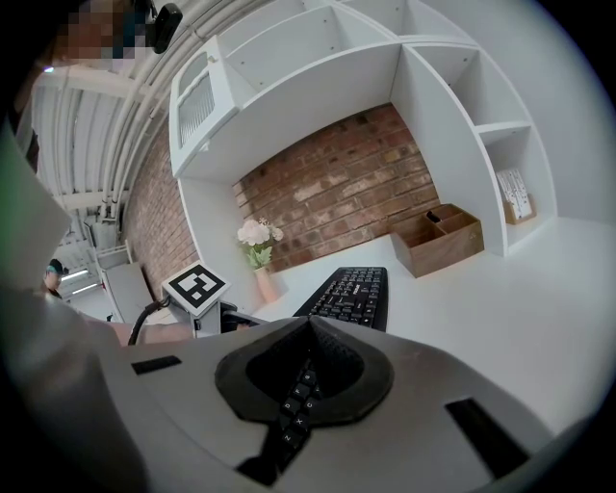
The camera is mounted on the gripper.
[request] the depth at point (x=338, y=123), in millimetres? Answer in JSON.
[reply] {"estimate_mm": 474}
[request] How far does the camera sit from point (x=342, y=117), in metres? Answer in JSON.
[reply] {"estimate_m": 0.405}
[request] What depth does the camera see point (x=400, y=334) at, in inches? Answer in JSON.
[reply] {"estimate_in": 7.0}
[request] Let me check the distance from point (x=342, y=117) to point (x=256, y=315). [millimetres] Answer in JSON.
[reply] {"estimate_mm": 739}
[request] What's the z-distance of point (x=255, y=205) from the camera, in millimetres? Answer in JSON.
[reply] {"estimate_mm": 643}
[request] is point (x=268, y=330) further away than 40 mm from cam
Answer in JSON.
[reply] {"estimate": true}
